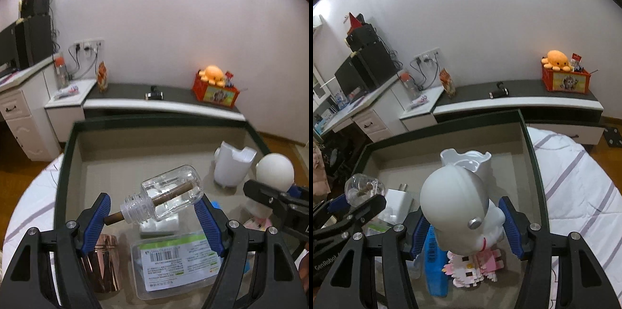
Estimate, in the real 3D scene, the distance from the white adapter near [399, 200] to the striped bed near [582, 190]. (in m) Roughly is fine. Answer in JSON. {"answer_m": 0.24}
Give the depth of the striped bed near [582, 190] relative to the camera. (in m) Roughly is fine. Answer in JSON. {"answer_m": 0.13}
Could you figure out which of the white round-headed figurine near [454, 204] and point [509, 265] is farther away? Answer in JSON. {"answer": "point [509, 265]"}
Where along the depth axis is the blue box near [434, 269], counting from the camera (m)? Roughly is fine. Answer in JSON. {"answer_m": 0.11}
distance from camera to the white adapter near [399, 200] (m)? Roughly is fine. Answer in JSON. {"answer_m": 0.18}
